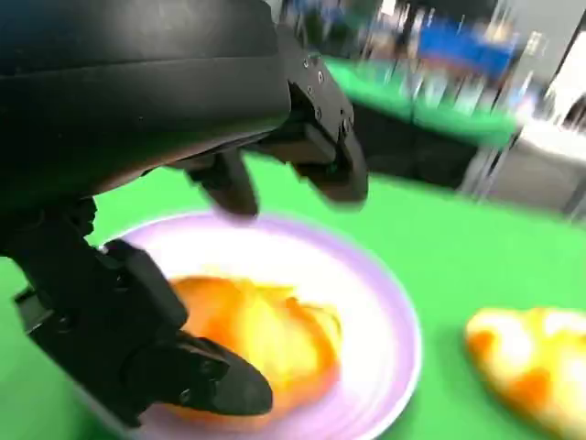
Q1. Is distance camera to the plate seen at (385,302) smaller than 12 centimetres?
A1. nope

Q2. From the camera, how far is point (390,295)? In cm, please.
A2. It's 24.9 centimetres away.

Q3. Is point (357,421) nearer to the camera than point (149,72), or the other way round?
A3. Going with point (149,72).

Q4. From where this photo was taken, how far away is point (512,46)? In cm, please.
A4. Looks like 86.7 centimetres.

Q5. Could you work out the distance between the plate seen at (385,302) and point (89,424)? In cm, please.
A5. I'd say 18.0 centimetres.

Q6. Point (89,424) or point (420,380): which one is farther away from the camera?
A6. The farther one is point (420,380).

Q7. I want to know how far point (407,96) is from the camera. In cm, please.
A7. Roughly 89.1 centimetres.

